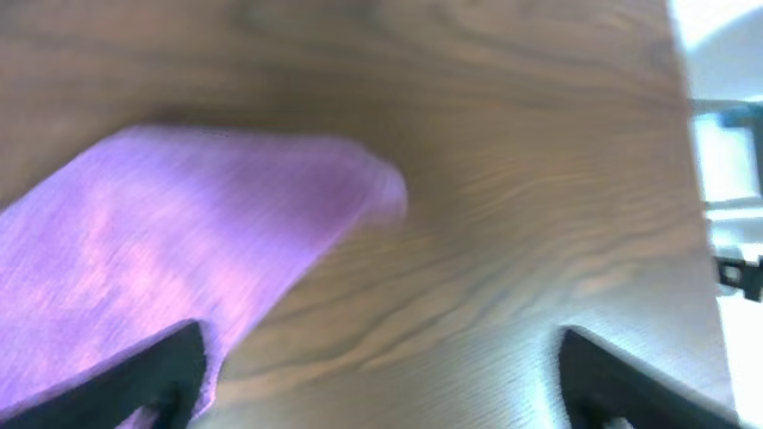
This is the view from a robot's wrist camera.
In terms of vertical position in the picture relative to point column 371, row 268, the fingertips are further down.
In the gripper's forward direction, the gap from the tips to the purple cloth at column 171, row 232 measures 13.5 centimetres.
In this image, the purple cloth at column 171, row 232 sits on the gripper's left.
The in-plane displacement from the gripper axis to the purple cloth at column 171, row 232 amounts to 12.6 centimetres to the left and 3.7 centimetres down.
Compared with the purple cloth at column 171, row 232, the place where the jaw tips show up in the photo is lower.
